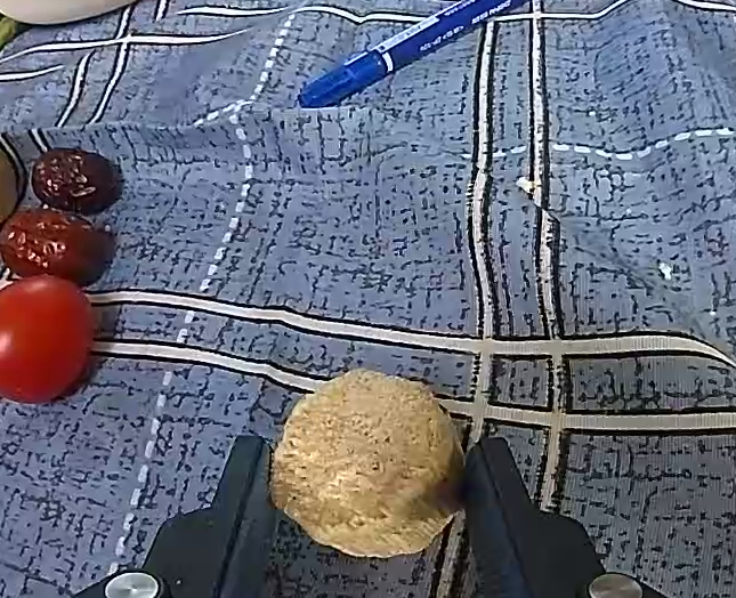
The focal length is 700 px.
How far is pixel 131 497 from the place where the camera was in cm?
13.9

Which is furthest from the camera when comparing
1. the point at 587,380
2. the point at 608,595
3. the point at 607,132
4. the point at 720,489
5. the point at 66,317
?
the point at 607,132

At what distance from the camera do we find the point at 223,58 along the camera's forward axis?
23.0 cm

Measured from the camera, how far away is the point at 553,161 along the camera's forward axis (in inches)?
6.68

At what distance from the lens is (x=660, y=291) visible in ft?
0.447

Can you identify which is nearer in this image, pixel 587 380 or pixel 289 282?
pixel 587 380

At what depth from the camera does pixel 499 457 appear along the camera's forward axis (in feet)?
0.353

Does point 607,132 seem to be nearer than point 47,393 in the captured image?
No

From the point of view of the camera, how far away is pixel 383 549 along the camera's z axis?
0.374 feet

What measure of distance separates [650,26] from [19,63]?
0.253m

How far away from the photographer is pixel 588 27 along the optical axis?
204 millimetres

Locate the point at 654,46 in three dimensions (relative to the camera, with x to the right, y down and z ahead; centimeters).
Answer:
(8.7, -7.6, 19.0)

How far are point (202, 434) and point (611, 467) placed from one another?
84 millimetres

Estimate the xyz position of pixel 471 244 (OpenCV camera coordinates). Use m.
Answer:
(0.023, -0.012, 0.155)

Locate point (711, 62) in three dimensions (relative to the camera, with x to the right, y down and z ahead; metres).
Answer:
(0.102, -0.069, 0.182)

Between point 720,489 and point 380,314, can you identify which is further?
point 380,314

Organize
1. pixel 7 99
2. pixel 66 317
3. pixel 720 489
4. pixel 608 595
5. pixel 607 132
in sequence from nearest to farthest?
pixel 608 595
pixel 720 489
pixel 66 317
pixel 607 132
pixel 7 99

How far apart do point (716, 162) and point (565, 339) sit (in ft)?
0.218

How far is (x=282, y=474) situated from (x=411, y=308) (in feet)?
0.169

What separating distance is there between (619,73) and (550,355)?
0.321ft

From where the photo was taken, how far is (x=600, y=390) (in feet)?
0.423

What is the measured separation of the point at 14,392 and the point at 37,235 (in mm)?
47

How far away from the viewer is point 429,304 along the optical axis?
0.152 metres
